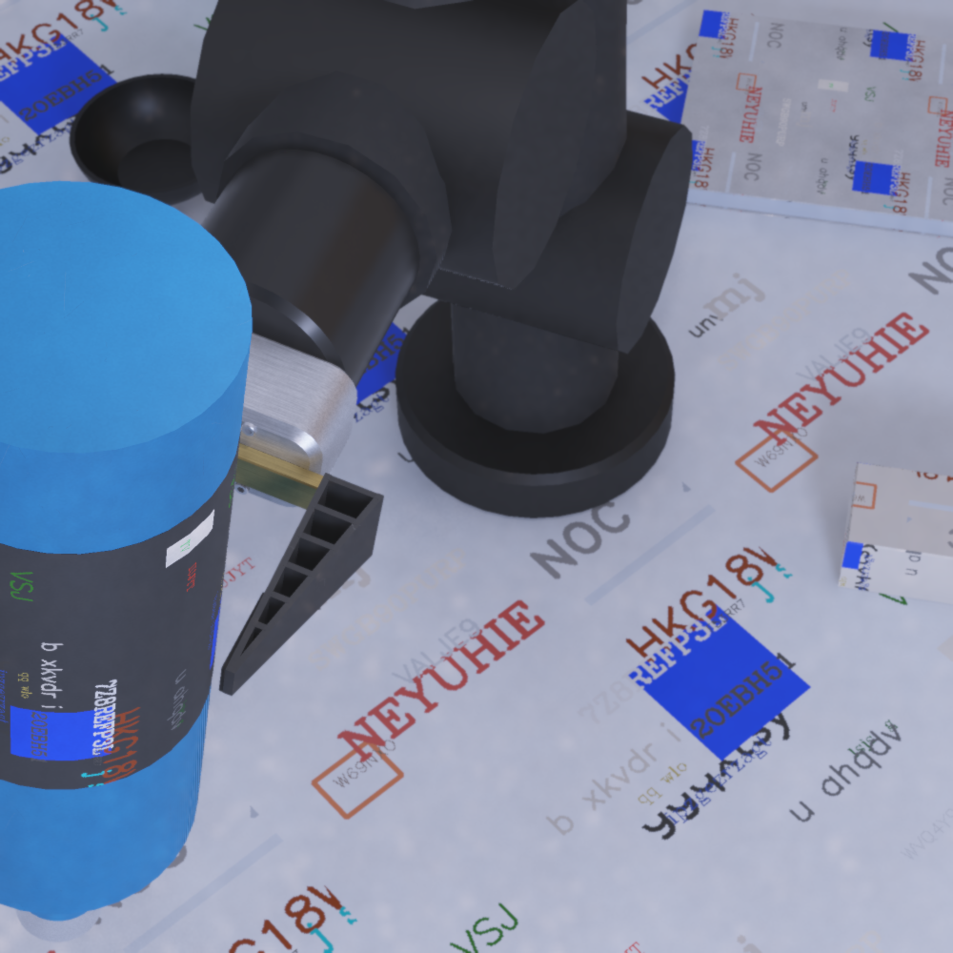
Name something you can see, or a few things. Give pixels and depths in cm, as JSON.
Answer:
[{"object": "bowl", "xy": [139, 137], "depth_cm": 128.7}]

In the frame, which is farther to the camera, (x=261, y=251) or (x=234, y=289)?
(x=261, y=251)

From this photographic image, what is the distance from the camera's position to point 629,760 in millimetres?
1044

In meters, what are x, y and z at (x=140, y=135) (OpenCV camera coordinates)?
(-0.192, -0.195, 1.287)

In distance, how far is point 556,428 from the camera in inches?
43.93

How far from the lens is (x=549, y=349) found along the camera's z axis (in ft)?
3.50

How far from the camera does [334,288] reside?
0.73 m

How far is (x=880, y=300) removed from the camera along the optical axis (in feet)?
3.97

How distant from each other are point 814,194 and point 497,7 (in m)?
0.48

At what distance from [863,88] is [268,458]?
0.68 m

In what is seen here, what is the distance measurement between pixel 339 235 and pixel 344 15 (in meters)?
0.09

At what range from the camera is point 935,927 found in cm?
99.1

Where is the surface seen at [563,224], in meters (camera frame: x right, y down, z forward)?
(0.038, -0.111, 0.991)

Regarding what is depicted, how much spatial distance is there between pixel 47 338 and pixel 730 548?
623 mm

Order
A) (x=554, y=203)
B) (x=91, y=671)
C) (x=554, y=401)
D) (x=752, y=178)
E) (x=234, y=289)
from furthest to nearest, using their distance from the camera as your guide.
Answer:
(x=752, y=178), (x=554, y=401), (x=554, y=203), (x=91, y=671), (x=234, y=289)

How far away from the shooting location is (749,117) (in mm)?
1277

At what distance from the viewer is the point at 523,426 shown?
1.11 metres

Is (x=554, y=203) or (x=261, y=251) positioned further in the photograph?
(x=554, y=203)
